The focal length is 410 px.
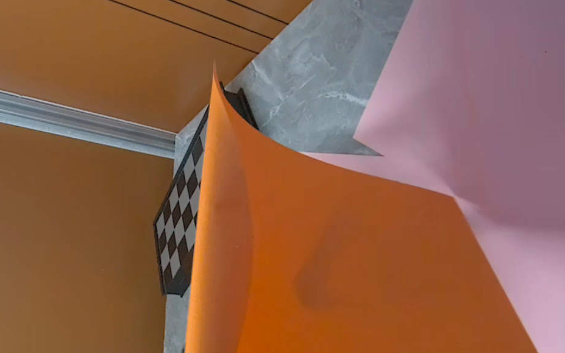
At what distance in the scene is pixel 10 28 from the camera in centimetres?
55.2

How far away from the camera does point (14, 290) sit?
650 millimetres

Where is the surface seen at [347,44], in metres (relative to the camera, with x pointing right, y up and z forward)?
(0.062, 0.129, 0.473)

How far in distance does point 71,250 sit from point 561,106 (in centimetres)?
74.1

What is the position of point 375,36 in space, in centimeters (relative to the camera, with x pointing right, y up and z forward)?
(8.3, 12.5, 44.2)

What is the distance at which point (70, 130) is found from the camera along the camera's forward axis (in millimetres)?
777

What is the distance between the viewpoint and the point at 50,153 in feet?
2.464

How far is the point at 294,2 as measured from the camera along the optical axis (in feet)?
1.859

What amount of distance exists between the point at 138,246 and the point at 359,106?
0.567 metres

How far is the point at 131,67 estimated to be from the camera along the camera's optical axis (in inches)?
26.14

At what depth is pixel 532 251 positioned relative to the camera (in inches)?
11.53

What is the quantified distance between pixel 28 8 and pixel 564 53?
579mm

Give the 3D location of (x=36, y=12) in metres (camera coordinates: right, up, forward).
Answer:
(-0.342, 0.214, 0.529)

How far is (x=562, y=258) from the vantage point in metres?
0.280

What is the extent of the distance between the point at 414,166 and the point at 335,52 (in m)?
0.171

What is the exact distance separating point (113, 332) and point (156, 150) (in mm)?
374

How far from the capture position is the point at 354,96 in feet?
1.473

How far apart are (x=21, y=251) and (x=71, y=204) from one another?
0.126 metres
